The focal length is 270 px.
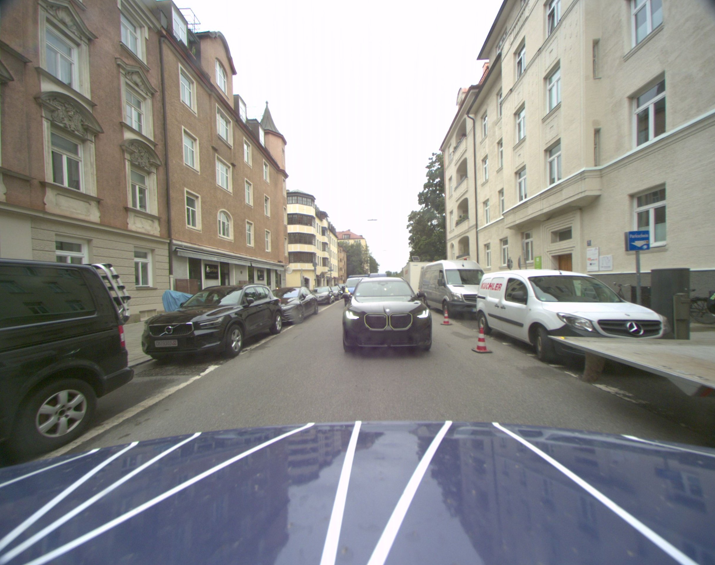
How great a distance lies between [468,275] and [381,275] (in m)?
14.3

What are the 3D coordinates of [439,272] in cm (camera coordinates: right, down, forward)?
(377, -45, 1233)

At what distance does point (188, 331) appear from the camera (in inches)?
201

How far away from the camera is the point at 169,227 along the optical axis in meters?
13.2

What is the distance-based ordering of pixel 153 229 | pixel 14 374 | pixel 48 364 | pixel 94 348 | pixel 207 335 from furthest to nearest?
1. pixel 153 229
2. pixel 207 335
3. pixel 94 348
4. pixel 48 364
5. pixel 14 374

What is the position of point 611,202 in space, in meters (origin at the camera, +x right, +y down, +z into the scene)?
(9.91, -3.10, 10.48)

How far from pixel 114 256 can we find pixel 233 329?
8204 millimetres

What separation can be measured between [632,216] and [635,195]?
737 millimetres

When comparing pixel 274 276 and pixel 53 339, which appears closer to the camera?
pixel 53 339

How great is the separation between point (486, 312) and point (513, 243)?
43.3 ft

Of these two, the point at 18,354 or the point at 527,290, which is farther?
the point at 527,290

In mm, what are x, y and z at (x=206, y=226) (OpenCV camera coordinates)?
(-9188, -3350, 16286)

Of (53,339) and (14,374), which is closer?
(14,374)

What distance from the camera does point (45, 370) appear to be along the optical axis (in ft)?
8.54

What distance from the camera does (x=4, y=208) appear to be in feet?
23.4

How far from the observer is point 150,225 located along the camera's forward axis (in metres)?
12.1

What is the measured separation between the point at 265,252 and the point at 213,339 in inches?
828

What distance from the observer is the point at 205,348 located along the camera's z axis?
17.4 feet

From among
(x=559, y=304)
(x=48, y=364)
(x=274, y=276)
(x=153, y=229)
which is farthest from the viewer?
(x=274, y=276)

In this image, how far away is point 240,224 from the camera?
809 inches

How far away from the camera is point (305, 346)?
7.31 meters

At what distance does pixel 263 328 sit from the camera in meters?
7.44

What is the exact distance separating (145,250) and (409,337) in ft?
41.1
